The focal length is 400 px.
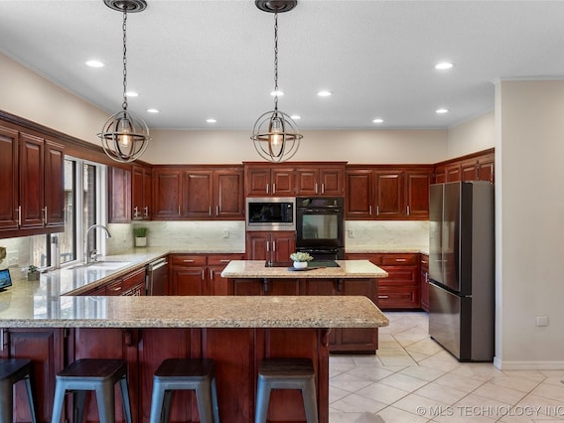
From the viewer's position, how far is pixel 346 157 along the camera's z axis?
6.51 meters

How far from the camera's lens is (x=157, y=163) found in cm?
649

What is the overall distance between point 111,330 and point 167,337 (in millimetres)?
332

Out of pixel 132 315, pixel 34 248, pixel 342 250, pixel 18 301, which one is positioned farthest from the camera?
pixel 342 250

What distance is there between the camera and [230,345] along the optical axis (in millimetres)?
2399

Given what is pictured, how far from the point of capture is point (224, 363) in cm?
240

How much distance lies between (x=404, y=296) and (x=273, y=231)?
218 cm

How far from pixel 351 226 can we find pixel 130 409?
4.83 meters

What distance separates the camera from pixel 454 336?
13.6ft

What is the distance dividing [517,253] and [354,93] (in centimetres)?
234

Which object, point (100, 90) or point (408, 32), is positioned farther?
point (100, 90)

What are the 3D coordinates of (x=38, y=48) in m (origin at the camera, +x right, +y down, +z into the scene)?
(-1.94, -1.30, 3.20)

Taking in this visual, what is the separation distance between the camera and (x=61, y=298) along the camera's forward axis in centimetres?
274

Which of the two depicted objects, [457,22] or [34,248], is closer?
[457,22]

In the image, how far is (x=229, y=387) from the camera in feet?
7.91

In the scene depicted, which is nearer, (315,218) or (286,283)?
(286,283)

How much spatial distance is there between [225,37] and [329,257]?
12.0 ft

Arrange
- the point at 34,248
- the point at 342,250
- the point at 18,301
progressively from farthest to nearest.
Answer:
1. the point at 342,250
2. the point at 34,248
3. the point at 18,301

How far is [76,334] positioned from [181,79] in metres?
2.61

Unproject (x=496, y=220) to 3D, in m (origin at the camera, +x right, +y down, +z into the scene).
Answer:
(2.11, 0.09, 3.97)

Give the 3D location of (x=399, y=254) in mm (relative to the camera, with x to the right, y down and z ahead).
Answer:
(1748, 642, 6009)

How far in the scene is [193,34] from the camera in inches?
117

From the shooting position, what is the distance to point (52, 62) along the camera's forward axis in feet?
11.5
